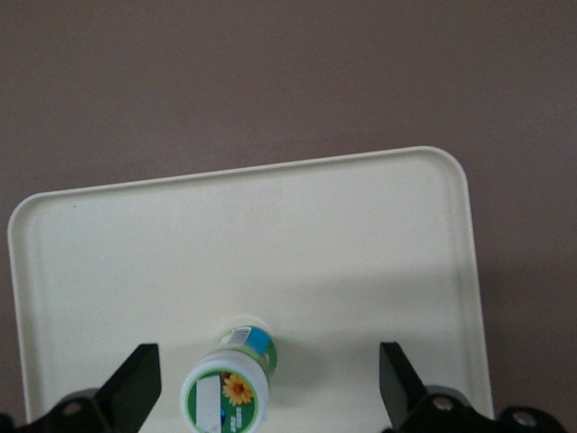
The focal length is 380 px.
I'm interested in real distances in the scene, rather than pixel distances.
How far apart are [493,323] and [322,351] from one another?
0.470 feet

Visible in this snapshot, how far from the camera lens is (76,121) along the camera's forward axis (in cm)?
33.2

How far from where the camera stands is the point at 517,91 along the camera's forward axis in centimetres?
30.2

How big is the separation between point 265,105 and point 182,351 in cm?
22.3

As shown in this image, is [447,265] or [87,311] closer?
[447,265]

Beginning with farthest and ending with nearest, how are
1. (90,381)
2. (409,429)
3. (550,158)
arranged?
(90,381)
(550,158)
(409,429)

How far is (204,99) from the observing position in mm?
323

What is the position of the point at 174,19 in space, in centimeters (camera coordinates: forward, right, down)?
(32.6, -10.0, -17.2)

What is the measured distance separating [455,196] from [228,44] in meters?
0.230

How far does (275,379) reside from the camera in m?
0.315

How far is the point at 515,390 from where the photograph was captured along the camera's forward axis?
11.82 inches

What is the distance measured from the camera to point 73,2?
0.334 m

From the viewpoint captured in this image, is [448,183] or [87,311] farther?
[87,311]

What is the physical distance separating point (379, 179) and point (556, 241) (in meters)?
0.152

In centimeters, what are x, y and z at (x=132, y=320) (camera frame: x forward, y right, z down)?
(32.5, -13.5, 9.1)

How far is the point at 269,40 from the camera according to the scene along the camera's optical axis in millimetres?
319

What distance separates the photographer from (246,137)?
0.319m

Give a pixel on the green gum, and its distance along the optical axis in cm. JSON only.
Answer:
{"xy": [228, 391], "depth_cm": 23.3}
